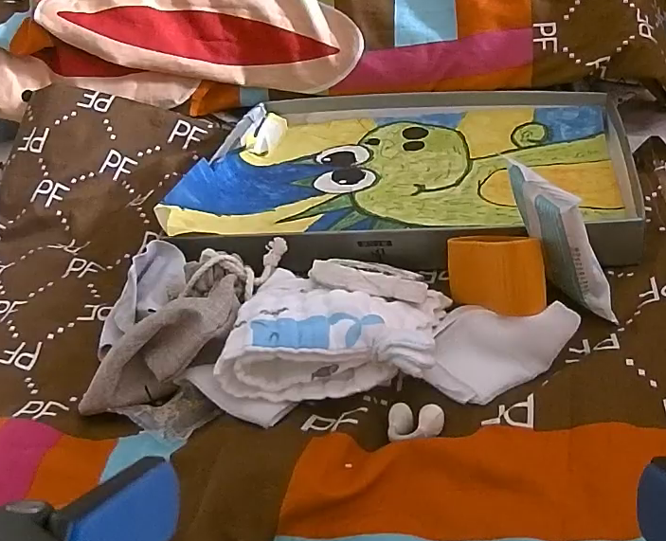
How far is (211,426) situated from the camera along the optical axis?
0.349 metres

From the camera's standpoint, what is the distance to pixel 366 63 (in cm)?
70.2

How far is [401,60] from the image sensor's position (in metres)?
0.699

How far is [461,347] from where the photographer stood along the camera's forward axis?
343 millimetres

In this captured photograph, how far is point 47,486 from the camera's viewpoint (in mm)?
331

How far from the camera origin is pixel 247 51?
2.305ft

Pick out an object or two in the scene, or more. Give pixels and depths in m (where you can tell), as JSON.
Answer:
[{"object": "shallow grey cardboard tray", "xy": [630, 181]}, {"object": "orange cup", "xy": [497, 273], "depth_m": 0.363}]

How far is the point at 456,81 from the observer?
696mm
